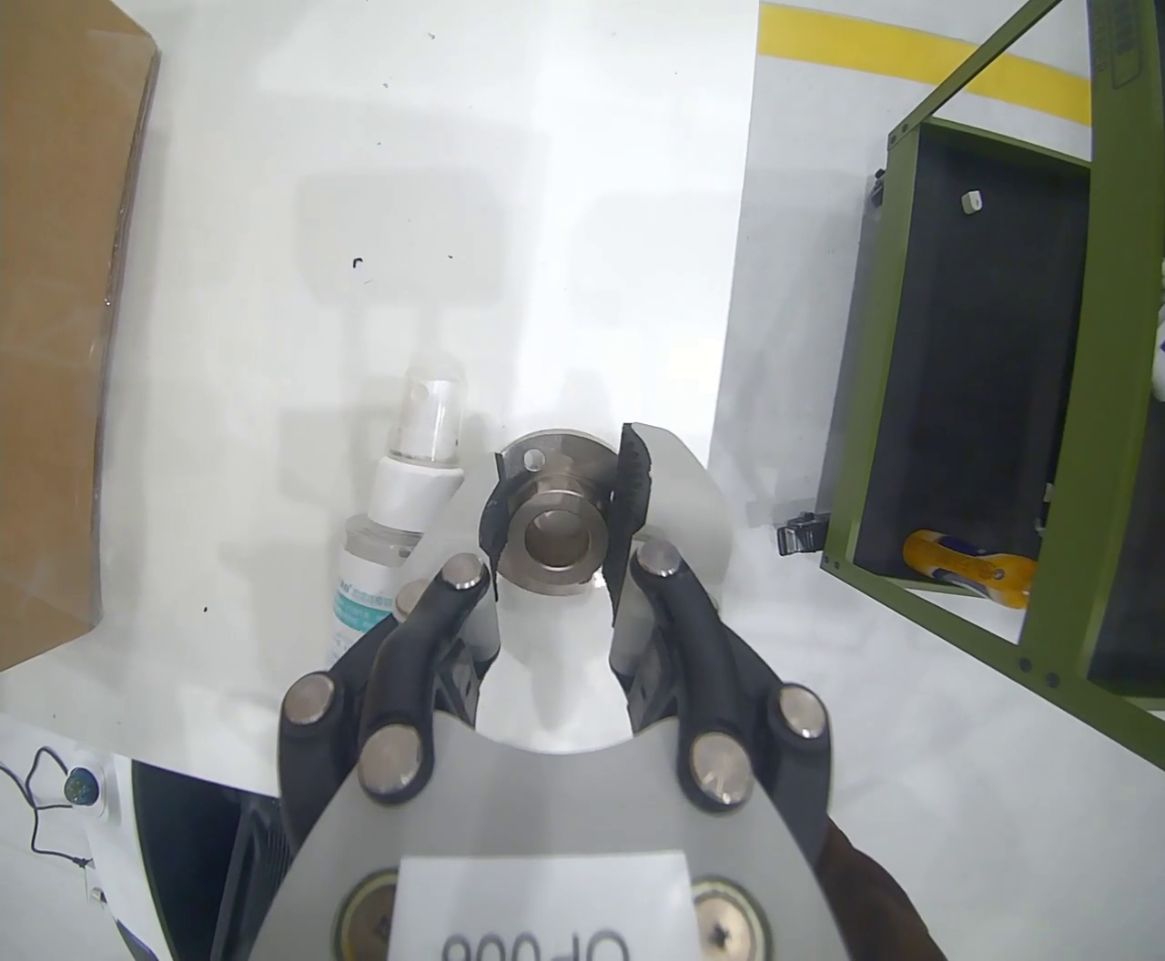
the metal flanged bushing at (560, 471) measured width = 2.5 centimeters.
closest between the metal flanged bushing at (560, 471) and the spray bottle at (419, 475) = The metal flanged bushing.
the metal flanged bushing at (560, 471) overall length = 4.6 centimeters.
